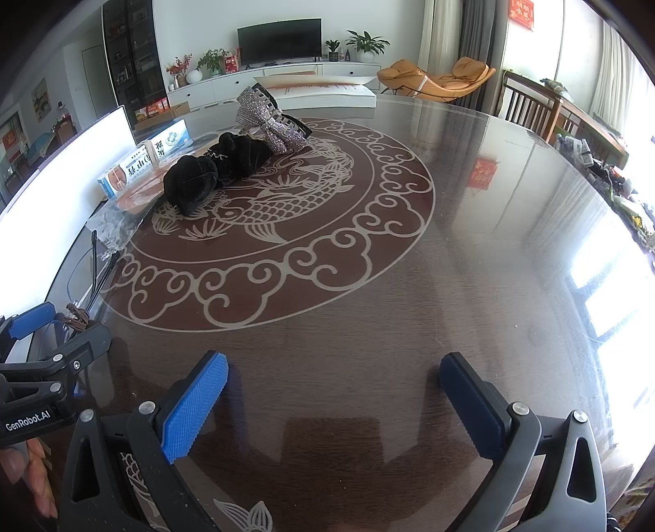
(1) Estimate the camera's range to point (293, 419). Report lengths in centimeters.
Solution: About 10.4 centimeters.
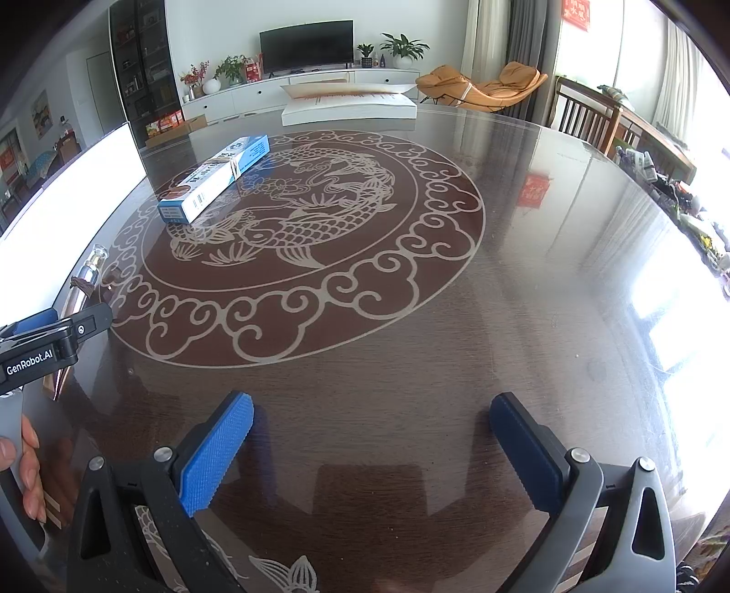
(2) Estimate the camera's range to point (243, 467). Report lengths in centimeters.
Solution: About 10.2 centimeters.
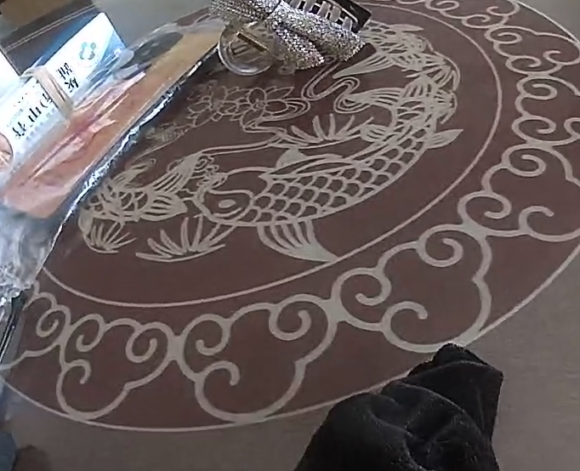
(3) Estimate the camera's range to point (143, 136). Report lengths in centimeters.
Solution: About 29.4 centimeters.
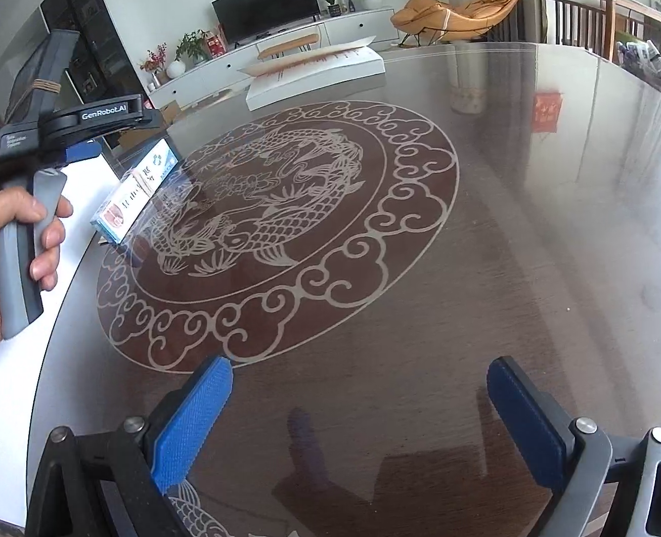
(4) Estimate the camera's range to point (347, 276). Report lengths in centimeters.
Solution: About 18.2 centimeters.
